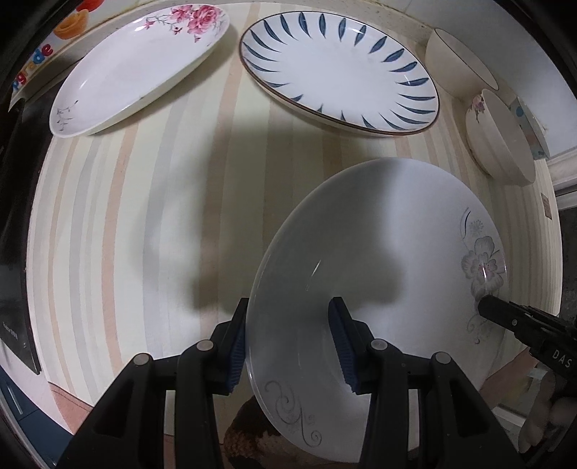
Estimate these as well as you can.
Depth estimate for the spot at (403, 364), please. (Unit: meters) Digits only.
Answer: 0.061
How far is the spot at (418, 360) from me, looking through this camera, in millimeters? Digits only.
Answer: 66
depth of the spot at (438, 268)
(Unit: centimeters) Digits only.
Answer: 14.5
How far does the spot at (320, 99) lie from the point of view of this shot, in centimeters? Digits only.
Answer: 14.9
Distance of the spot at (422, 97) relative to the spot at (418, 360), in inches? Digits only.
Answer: 8.7
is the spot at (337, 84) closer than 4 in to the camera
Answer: No.
